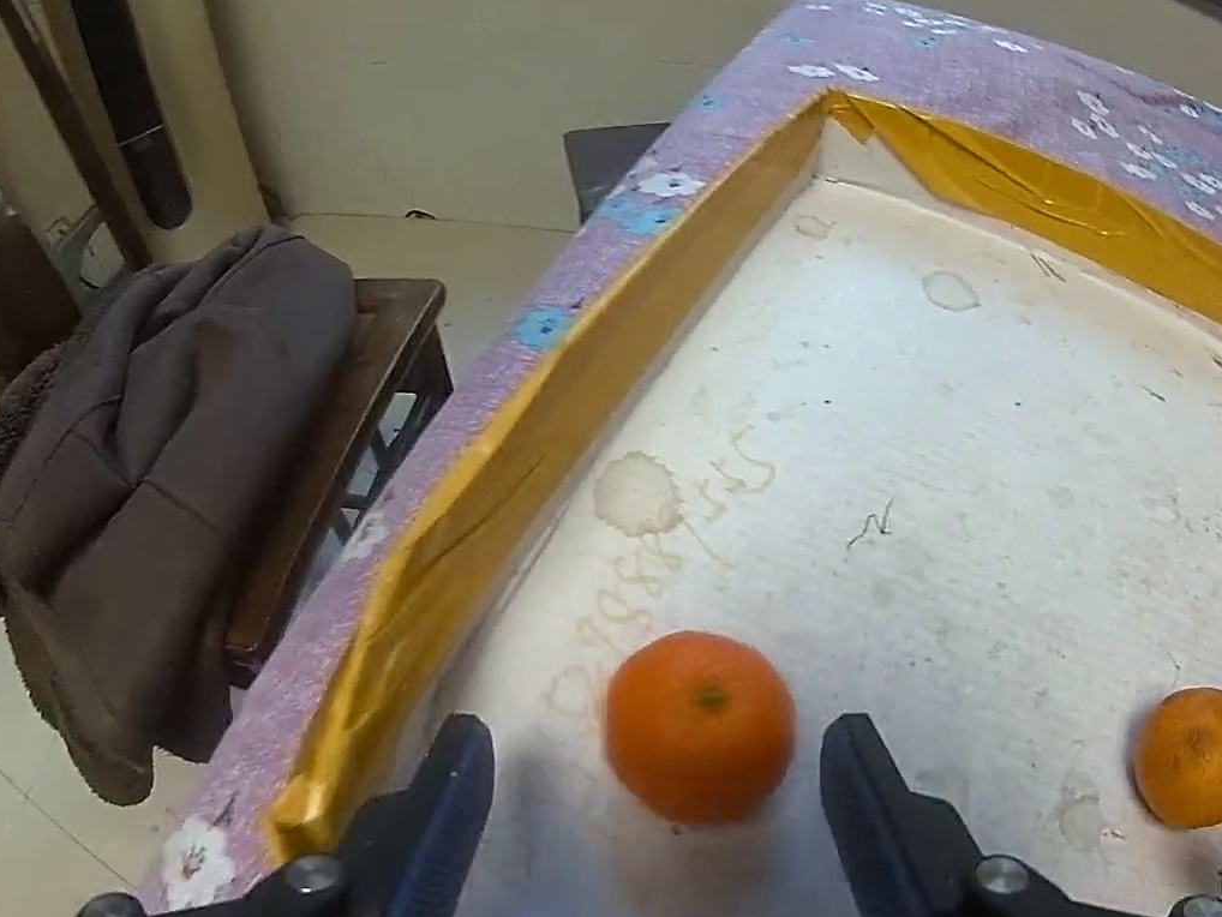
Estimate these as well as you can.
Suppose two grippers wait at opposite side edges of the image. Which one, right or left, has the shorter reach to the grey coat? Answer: left
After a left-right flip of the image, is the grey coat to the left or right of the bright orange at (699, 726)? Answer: right
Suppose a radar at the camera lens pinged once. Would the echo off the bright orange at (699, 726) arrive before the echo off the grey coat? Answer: yes
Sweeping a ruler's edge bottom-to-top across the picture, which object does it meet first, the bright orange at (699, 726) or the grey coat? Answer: the bright orange
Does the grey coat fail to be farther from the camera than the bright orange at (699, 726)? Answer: no
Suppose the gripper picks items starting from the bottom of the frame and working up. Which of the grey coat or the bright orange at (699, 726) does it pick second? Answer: the grey coat
